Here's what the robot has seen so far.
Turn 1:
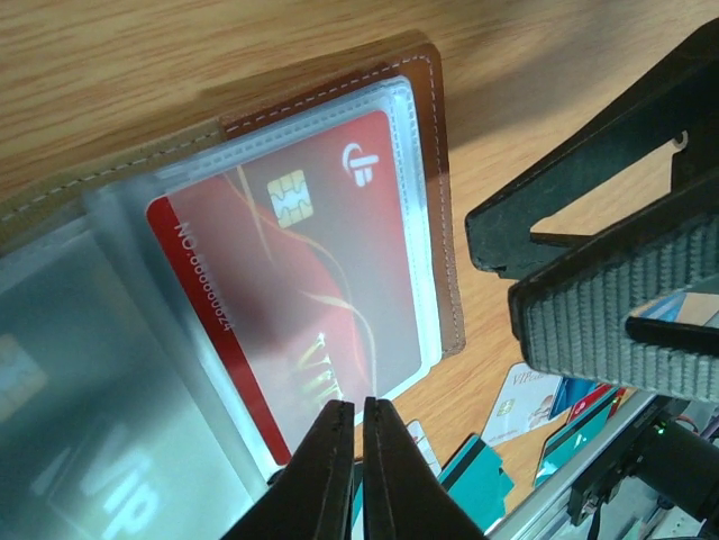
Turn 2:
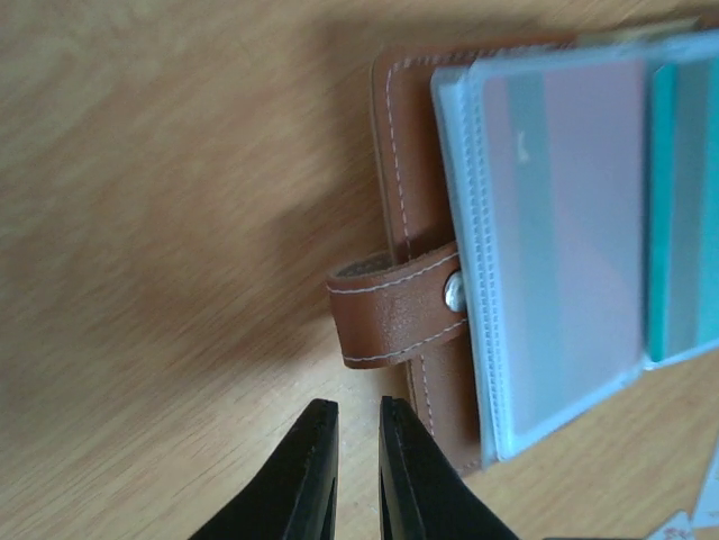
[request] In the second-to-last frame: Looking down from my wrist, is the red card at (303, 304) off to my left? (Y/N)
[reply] Y.
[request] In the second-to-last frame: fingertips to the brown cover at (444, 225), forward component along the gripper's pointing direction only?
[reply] Approx. 2.4 inches.
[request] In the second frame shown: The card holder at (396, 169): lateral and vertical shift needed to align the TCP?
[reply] 0.3 inches right and 2.0 inches up in the gripper's own frame.
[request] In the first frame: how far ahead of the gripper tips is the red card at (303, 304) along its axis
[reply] The red card at (303, 304) is 0.9 inches ahead.
